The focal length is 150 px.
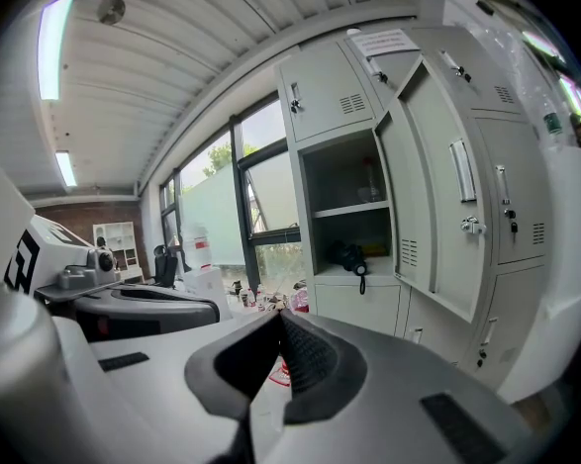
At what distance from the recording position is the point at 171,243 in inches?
100.51

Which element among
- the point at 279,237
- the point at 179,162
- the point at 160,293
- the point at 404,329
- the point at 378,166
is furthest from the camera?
the point at 179,162

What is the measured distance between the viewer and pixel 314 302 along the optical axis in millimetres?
474

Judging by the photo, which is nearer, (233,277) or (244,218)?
(244,218)

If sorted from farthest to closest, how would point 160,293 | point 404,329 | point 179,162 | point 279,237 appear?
1. point 179,162
2. point 279,237
3. point 404,329
4. point 160,293

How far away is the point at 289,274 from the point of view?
1.402m

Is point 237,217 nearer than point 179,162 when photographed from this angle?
Yes

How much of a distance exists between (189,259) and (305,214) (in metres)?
1.228

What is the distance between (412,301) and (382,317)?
99mm

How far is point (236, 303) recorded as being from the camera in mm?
1473

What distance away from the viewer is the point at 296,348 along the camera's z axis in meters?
0.084

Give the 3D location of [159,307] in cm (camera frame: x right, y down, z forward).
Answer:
(-8.3, 4.9, 7.0)

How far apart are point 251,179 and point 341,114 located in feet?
4.318

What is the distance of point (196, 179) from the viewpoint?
200.9 centimetres

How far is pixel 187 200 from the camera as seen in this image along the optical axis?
2169mm

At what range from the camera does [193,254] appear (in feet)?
3.843

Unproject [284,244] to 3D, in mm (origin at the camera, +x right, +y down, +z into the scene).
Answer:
(-55, 121, 1389)

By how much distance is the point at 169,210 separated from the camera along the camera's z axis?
2442mm

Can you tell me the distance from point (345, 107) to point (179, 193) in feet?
9.720

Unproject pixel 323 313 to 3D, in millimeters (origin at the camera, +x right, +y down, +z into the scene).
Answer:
(112, 273, 462)

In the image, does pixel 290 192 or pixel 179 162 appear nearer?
pixel 290 192

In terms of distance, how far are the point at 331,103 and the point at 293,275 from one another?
1.294m

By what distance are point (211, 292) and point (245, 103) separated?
2051 millimetres
